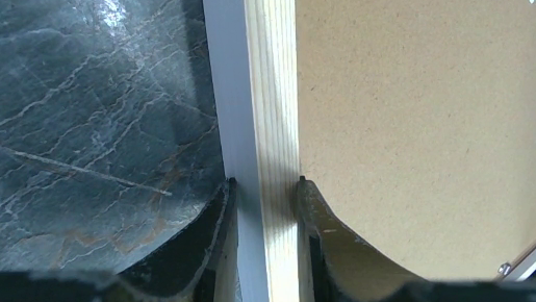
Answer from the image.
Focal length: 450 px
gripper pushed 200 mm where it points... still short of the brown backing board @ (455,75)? Nope.
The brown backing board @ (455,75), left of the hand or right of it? Right.
